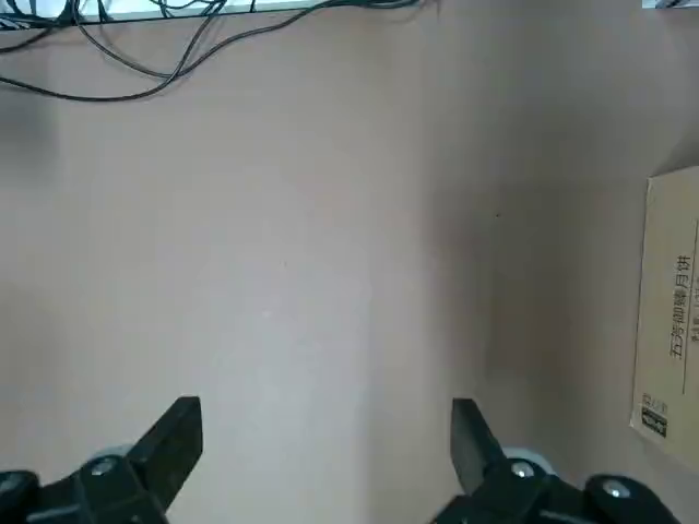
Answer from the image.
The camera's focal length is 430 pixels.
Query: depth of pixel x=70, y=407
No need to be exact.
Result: approx. 617 mm
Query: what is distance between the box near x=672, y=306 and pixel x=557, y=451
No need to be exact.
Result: approx. 244 mm
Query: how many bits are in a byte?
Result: eight bits
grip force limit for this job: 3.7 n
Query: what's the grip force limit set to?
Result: it's set to 3.7 n.
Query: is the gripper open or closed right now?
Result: it's open, with a wide gap between the two black jaws.
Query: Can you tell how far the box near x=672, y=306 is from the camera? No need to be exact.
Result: approx. 508 mm
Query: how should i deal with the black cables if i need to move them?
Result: lift them gently and check for snags first, rather than yanking on them.
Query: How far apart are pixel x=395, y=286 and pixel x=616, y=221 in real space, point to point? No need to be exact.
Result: approx. 311 mm
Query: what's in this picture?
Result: it's a view down onto a mostly bare, pale surface with black cables along the top, part of a printed cardboard box on the right and two black gripper jaws at the bottom.
